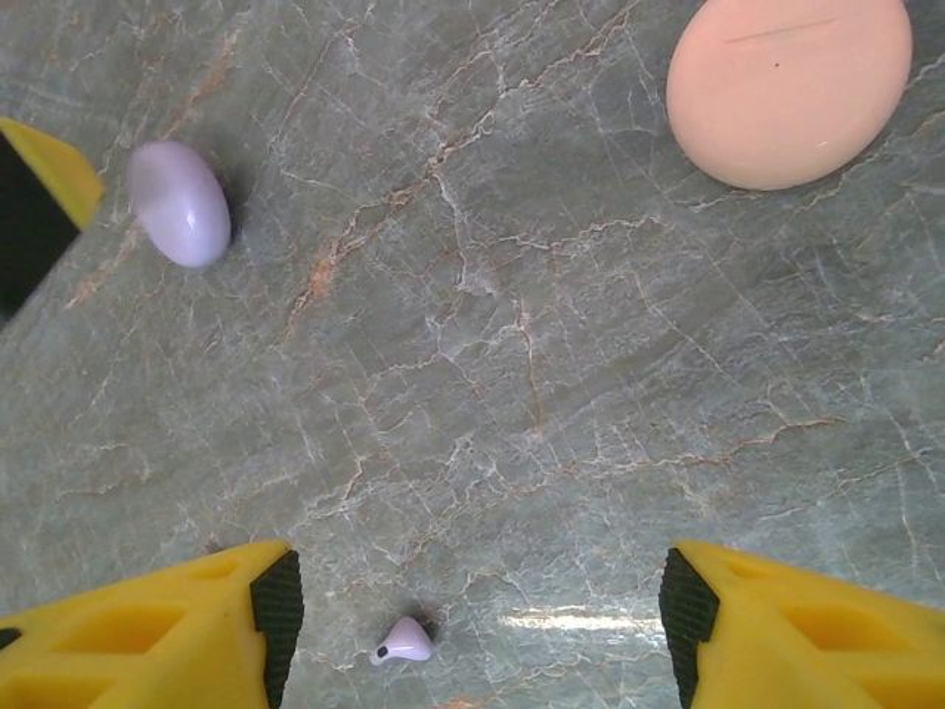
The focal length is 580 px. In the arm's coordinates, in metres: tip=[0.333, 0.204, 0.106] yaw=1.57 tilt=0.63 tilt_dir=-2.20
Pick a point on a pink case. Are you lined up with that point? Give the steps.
Pink case: pixel (790, 81)
Where the gripper would land, going straight down: (632, 443)
Gap right in the image ≈ 0.038 m
Gap up in the image ≈ 0.090 m
Image right, in the arm's axes = (cos(yaw), sin(yaw)) = (cos(1.57), sin(1.57)) = (0.001, 1.000)
Image up, in the arm's axes = (-sin(yaw), cos(yaw)) = (-1.000, 0.001)
Move = gap right × image right + gap up × image up = 0.038 × (0.001, 1.000) + 0.090 × (-1.000, 0.001) = (-0.090, 0.038) m
Goal = tip + move = (0.333, 0.204) + (-0.090, 0.038) = (0.243, 0.242) m
Length of the move = √((-0.090)² + 0.038²) = 0.098 m
Lined up (within 0.02 m)? 0.098 ≥ 0.02, so no
